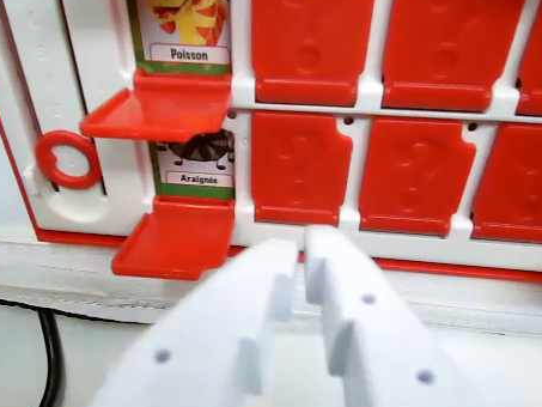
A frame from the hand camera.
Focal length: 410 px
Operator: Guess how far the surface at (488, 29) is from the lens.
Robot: approx. 3.7 inches
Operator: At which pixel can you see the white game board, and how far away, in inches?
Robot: (89, 35), 4.0 inches
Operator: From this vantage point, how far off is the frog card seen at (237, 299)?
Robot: can't see any frog card
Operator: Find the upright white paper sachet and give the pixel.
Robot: not visible
